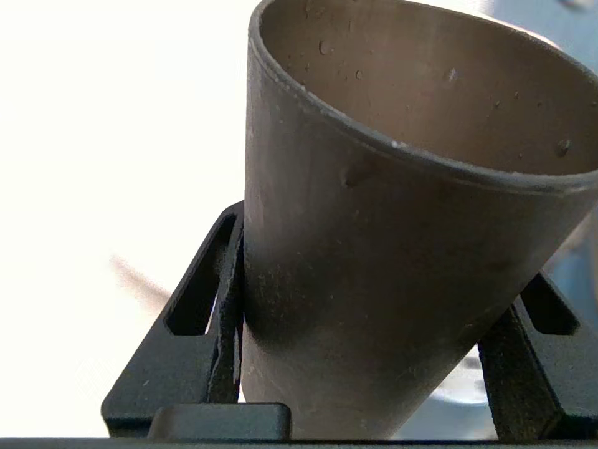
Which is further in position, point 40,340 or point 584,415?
point 40,340

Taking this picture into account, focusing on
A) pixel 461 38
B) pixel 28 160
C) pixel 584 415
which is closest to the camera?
pixel 584 415

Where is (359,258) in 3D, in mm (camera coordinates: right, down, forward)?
(10, 5, 66)

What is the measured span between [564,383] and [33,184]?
390mm

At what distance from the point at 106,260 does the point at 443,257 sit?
284 millimetres

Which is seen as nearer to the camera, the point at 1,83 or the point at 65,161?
the point at 65,161

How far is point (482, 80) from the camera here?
0.352ft

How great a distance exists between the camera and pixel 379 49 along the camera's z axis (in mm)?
115

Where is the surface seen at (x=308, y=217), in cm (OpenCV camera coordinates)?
(0.2, -0.1, 6.7)

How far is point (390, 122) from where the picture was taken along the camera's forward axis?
0.124 meters

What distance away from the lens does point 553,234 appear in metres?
0.063

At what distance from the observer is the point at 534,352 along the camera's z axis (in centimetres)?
7.9

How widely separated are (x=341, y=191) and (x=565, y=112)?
6.5 centimetres

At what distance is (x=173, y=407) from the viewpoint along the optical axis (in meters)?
0.067

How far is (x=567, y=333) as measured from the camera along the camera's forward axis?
0.087 m

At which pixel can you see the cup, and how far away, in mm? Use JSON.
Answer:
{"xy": [407, 236], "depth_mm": 60}

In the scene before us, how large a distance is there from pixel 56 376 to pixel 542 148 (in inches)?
10.06

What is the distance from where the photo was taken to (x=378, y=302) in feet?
0.234
